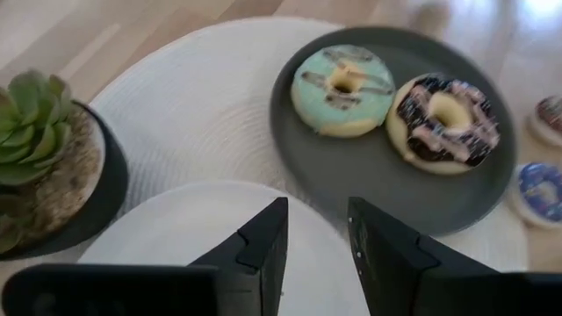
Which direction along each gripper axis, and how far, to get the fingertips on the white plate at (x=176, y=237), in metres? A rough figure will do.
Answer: 0.09 m left, 0.06 m down, 0.07 m forward
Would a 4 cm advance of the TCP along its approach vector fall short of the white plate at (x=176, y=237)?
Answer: yep
